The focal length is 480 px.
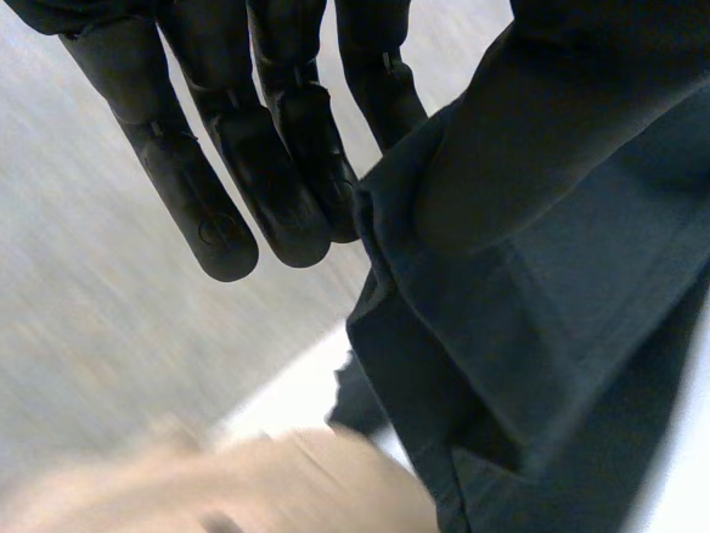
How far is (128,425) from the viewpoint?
0.555 metres

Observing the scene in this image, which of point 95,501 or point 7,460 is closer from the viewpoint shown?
point 95,501

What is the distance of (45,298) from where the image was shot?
0.512 m

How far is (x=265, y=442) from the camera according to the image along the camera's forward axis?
308 millimetres

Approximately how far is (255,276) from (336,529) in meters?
0.388

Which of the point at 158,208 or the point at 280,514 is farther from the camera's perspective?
the point at 158,208

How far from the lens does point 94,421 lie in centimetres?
54.0

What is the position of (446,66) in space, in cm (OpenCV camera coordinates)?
(13.5, -29.4, 70.1)

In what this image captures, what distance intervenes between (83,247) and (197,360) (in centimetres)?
18.3

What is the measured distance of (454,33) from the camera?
0.703 metres

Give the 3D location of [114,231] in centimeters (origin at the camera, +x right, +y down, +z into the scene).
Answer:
(-27.1, -3.9, 53.6)

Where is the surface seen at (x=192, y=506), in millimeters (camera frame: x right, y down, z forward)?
(-89, 132, 260)

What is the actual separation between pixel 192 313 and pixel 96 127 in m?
0.233

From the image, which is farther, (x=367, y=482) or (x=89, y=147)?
(x=89, y=147)

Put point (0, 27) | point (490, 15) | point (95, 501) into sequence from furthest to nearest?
point (490, 15) > point (0, 27) > point (95, 501)

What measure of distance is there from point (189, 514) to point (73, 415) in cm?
35.9

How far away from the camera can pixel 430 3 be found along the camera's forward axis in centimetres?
68.3

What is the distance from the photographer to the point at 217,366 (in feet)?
1.940

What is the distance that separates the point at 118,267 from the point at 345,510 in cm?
40.2

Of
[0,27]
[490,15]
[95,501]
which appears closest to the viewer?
[95,501]

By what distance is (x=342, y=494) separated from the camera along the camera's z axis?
0.908 ft

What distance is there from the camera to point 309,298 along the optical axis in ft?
2.087

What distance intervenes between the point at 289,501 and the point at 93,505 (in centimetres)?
10.8
